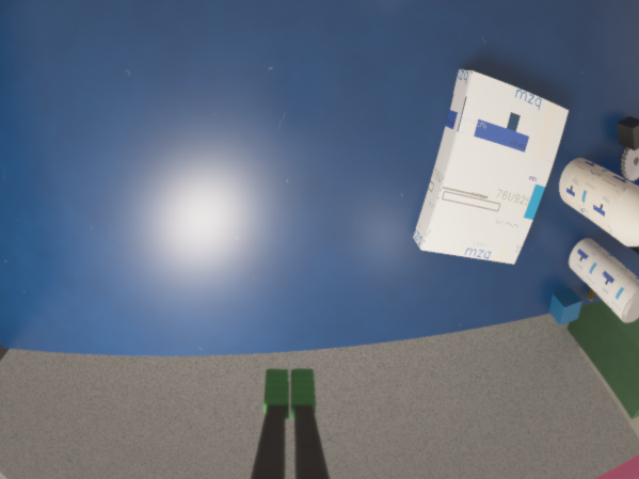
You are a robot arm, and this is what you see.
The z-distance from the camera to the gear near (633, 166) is 0.371 m.
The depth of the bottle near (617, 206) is 0.288 m.
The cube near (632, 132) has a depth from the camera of 0.327 m.
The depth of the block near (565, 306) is 0.435 m.
